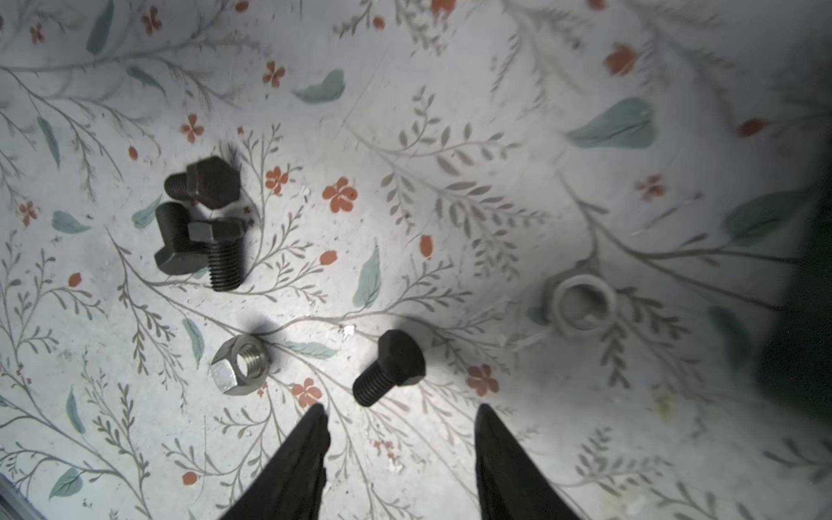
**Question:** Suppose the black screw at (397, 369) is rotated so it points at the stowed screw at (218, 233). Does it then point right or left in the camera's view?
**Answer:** left

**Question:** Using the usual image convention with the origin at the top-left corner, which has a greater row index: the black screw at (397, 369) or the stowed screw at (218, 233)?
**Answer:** the black screw

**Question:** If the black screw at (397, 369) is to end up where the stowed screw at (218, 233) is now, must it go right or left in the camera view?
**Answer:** left

